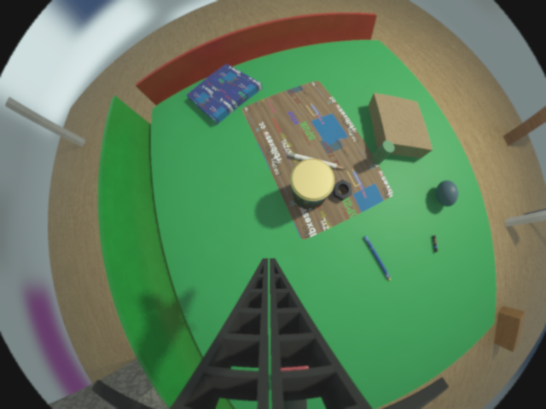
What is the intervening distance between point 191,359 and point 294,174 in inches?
23.12

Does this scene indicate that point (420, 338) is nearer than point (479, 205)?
Yes

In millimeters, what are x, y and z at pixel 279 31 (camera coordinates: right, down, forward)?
(23, -610, 461)

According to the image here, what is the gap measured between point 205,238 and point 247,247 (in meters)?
0.108

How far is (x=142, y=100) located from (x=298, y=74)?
2.077 metres

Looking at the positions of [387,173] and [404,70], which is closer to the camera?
[387,173]

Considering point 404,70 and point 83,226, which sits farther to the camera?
point 83,226

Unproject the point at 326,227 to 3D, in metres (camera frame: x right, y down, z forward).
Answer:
(0.114, 0.048, 0.388)

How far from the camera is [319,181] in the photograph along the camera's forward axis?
0.295 m

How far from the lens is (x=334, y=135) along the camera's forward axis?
421 millimetres

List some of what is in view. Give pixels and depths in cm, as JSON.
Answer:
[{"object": "nut", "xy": [344, 185], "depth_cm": 38.8}, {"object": "cylinder", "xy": [382, 152], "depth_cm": 33.8}, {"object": "ball", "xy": [446, 193], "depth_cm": 30.4}, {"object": "battery", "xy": [435, 243], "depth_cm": 33.0}, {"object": "box", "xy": [399, 125], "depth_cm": 34.7}, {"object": "pen", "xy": [304, 157], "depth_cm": 41.0}]

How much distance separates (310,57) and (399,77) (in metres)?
0.317

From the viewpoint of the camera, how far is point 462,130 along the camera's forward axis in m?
1.017

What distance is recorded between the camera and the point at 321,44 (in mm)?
490

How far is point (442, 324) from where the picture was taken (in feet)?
0.946

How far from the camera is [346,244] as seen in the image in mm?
375

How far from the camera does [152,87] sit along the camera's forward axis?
0.500 metres

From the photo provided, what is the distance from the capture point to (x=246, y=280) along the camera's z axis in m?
0.390
